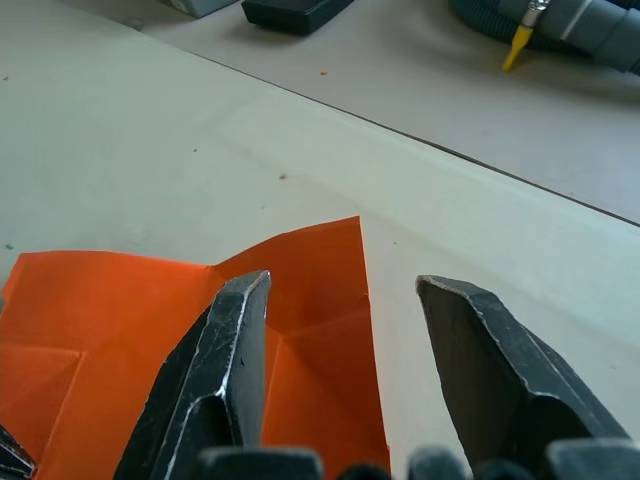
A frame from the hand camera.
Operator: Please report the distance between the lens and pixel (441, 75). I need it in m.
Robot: About 0.210 m
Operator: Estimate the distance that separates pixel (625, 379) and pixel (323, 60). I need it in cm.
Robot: About 20.8 cm
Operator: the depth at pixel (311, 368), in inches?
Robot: About 4.7 in
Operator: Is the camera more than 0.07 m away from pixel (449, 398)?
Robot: Yes
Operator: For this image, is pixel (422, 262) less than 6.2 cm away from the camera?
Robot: No
